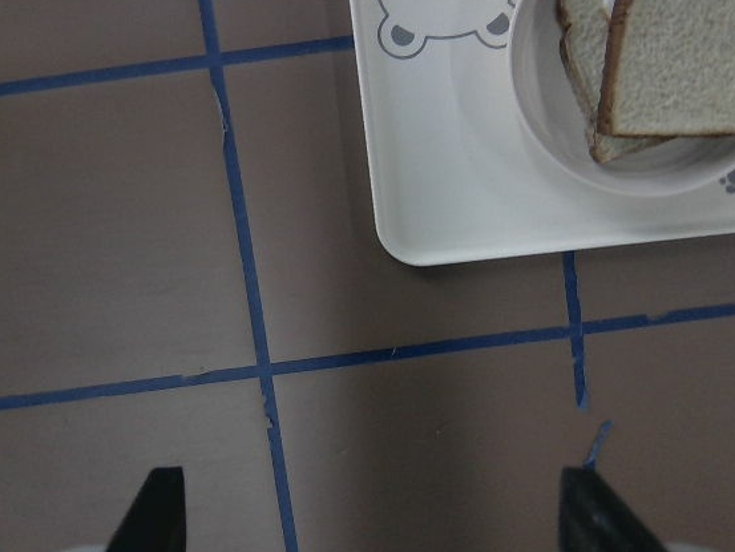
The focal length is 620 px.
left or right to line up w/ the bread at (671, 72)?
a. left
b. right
b
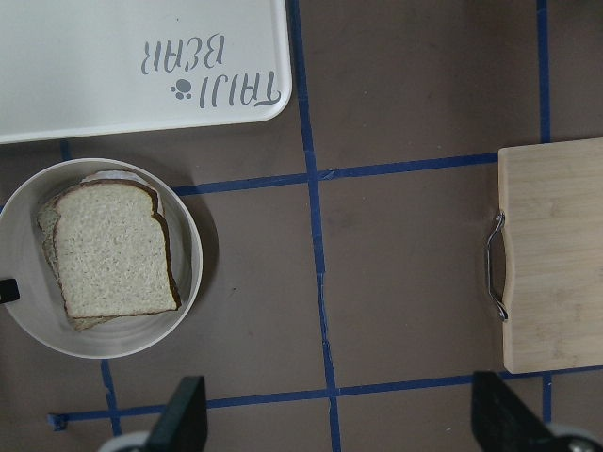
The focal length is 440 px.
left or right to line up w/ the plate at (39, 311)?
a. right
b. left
b
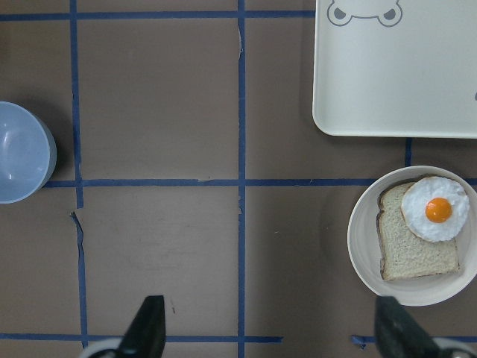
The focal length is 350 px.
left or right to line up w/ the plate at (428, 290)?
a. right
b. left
a
